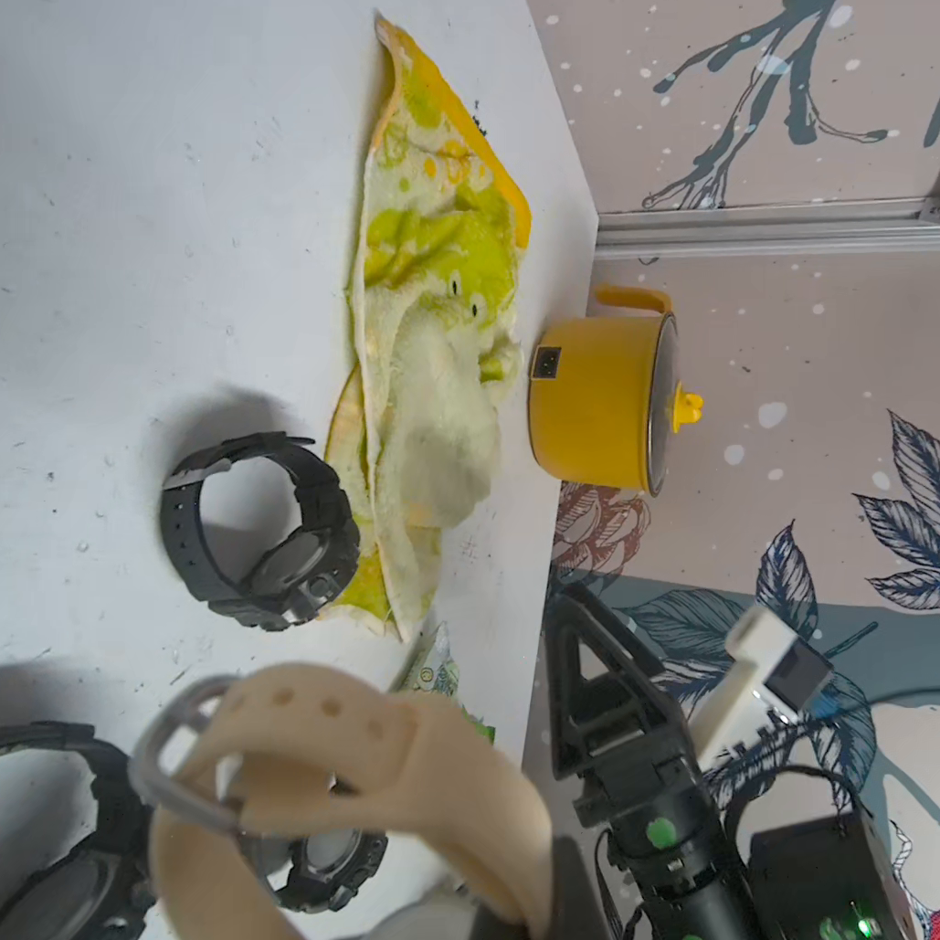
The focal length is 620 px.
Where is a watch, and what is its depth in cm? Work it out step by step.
Pixel: (300, 576)
Edges: (229, 441), (291, 626)
Size in pixels = √((291 - 229)² + (626 - 441)²) = 195 px
Physical size ≈ 7.3 cm
Distance = focal length × physical size / size in pixels = 620 × 7.3 / 195 = 23.2 cm
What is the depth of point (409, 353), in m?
0.362
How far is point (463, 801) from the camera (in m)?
0.080
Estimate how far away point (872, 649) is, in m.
0.652
